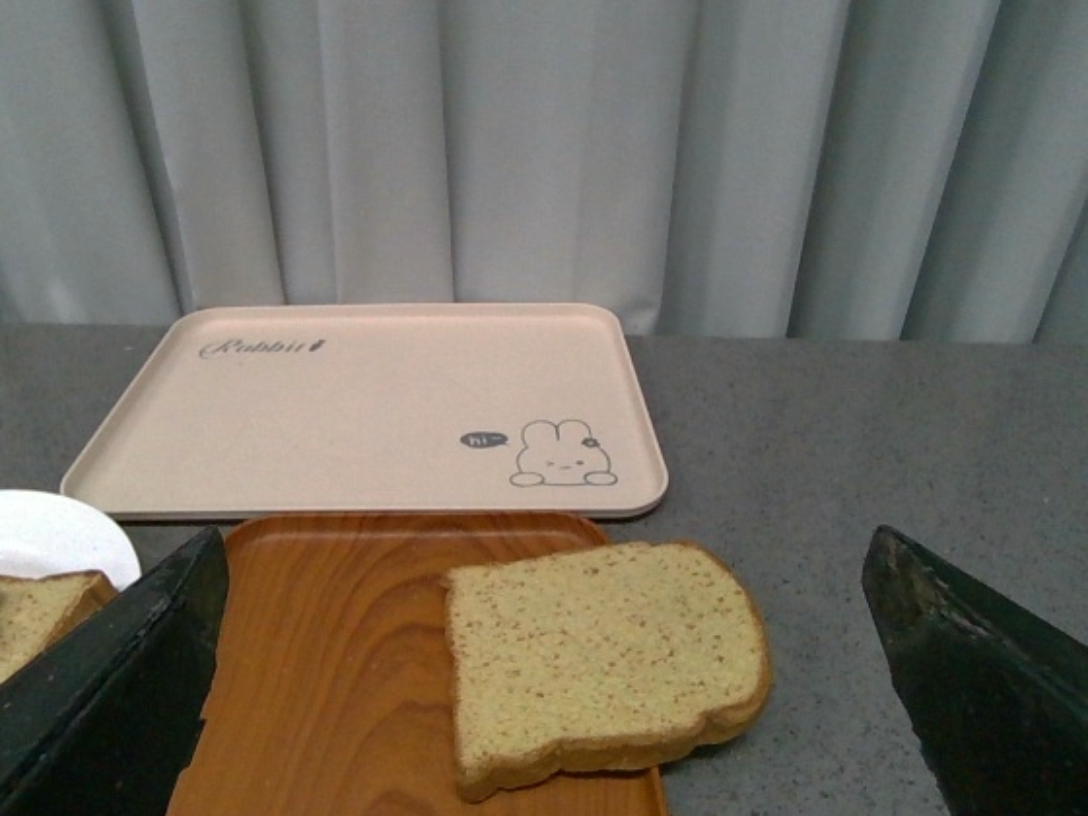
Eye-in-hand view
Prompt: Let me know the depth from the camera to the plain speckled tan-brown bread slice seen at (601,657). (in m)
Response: Its depth is about 0.345m.

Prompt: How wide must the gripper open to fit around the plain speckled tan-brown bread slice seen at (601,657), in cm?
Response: I'd say 14.0cm.

